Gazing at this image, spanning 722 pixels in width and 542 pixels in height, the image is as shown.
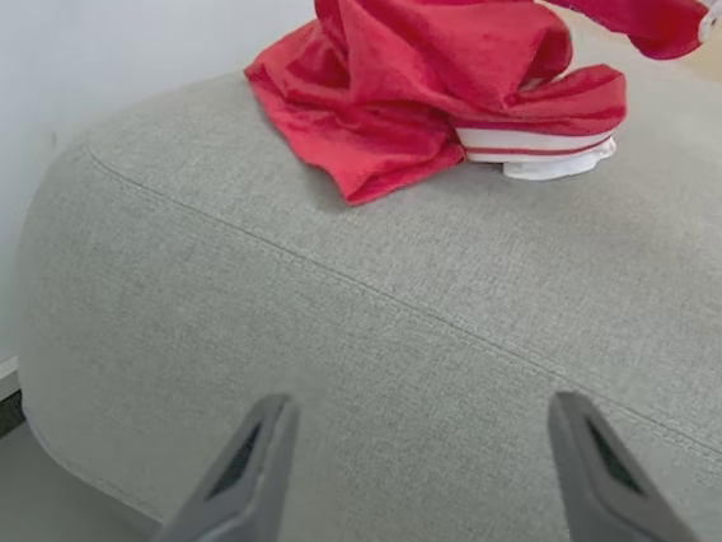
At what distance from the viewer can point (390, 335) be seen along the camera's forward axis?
1.008 ft

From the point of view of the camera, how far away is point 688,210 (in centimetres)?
40.2

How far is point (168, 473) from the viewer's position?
14.99 inches

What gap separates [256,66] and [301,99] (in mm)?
57

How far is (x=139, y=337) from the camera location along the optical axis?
35.2 cm

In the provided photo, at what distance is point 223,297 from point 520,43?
205 millimetres

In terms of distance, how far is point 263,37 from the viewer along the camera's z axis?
73.2 centimetres

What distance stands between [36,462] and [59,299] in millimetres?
266

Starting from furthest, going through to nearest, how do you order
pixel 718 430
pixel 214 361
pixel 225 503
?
pixel 214 361, pixel 718 430, pixel 225 503

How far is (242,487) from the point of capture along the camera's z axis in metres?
0.081

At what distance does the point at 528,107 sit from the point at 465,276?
10.4 cm

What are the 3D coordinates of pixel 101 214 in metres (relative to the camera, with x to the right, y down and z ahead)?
(-0.143, -0.030, 0.359)

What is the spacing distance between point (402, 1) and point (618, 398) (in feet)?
0.816

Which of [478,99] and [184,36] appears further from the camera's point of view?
[184,36]

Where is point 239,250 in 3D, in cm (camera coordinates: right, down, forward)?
(-6.3, -1.0, 33.4)

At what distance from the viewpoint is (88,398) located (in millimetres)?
388

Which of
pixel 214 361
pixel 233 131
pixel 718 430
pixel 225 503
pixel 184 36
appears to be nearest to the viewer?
pixel 225 503

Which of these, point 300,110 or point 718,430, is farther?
point 300,110

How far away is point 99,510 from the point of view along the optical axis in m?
0.527

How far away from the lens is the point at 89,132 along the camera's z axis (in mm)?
397

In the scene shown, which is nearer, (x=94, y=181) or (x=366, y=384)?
(x=366, y=384)

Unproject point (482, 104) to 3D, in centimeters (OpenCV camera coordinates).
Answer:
(6.5, -8.8, 34.5)

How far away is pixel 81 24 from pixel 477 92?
13.20 inches
